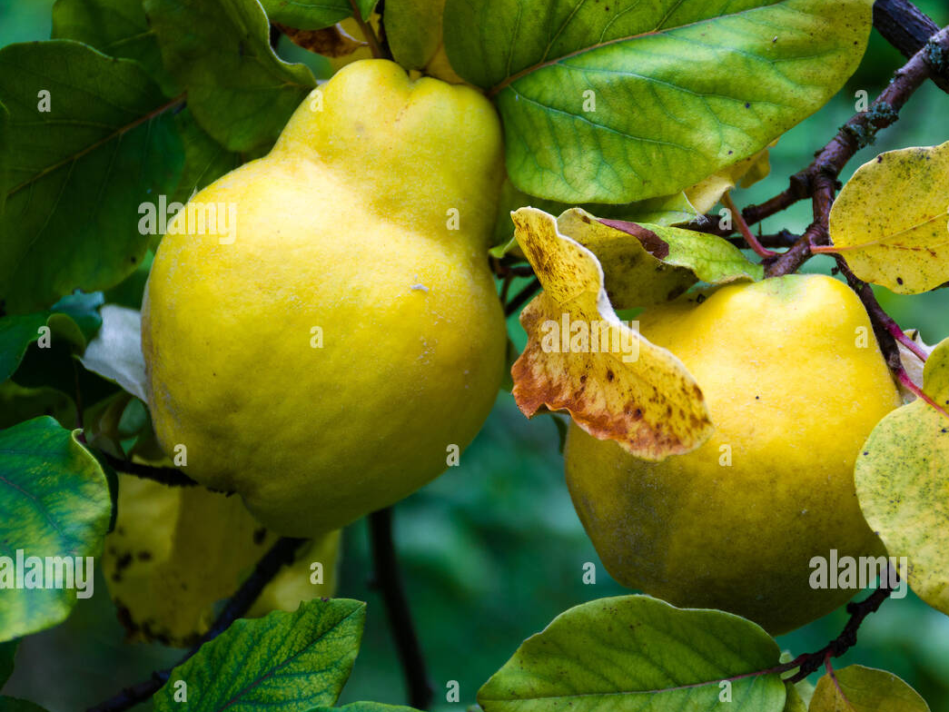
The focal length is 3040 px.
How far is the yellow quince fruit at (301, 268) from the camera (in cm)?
64.1
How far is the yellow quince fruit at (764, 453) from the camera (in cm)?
62.4
